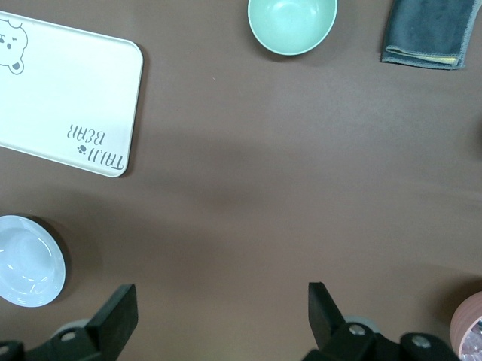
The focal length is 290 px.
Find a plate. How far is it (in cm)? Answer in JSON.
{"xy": [26, 261], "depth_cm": 66.3}
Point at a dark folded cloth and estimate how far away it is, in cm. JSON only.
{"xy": [429, 31], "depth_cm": 45.0}
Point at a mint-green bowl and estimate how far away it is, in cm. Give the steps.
Position in the image: (291, 22)
Edges: (250, 27), (331, 27)
Size in the image = 331 − 250 = 81 px
True size ≈ 12.5 cm
Depth = focal length × true size / size in the image = 290 × 12.5 / 81 = 44.8 cm
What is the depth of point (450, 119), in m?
0.48
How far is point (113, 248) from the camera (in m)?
0.64
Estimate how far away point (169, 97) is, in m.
0.55
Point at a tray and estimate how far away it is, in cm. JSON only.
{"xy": [65, 98], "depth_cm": 58.5}
